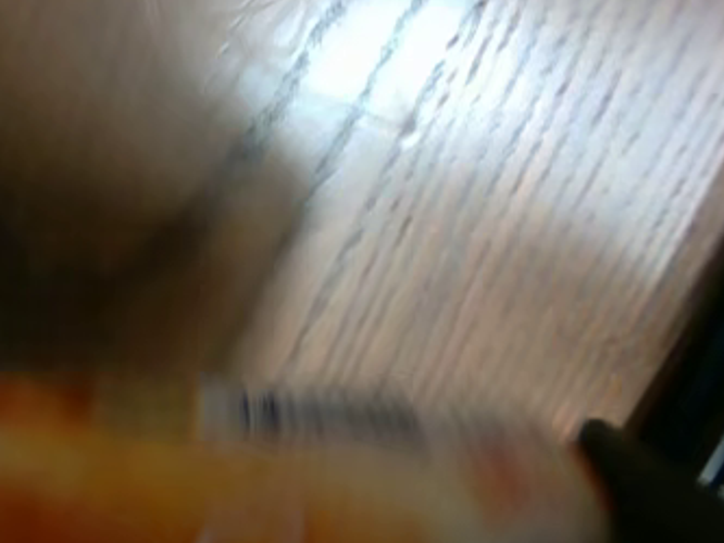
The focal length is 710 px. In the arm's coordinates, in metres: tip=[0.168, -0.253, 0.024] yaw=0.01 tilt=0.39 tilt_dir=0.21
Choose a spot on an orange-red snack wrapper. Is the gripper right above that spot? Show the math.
Orange-red snack wrapper: pixel (159, 489)
Where the gripper would land: (197, 324)
Offset right in the picture ~ -0.018 m
Offset up in the picture ~ 0.016 m (measured parallel to the ground, though from here the point appears below the landing spot)
Picture right, in the arm's axes = (cos(yaw), sin(yaw)) = (cos(0.01), sin(0.01)) = (1.000, 0.010)
Picture up, in the arm's axes = (-sin(yaw), cos(yaw)) = (-0.010, 1.000)
Move = offset right * picture right + offset up * picture up = -0.018 * (1.000, 0.010) + 0.016 * (-0.010, 1.000) = (-0.018, 0.016) m
New position = tip + move = (0.168, -0.253) + (-0.018, 0.016) = (0.150, -0.237) m
Length of the move = sqrt((-0.018)**2 + 0.016**2) = 0.024 m
Lined up (within 0.02 m)? 0.024 >= 0.02, so no
